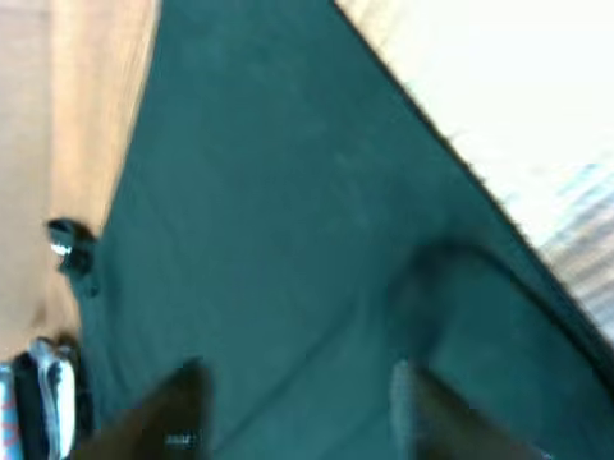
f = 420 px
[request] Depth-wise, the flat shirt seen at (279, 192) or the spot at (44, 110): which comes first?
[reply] The flat shirt seen at (279, 192).
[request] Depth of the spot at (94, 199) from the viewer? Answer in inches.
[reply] 16.7 in.
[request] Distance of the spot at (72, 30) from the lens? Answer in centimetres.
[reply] 36.6 cm.
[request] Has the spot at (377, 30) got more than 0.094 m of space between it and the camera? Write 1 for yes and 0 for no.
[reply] 1
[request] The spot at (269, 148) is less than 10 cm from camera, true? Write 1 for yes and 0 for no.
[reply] 0
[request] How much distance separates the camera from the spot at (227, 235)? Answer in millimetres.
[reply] 263 mm.
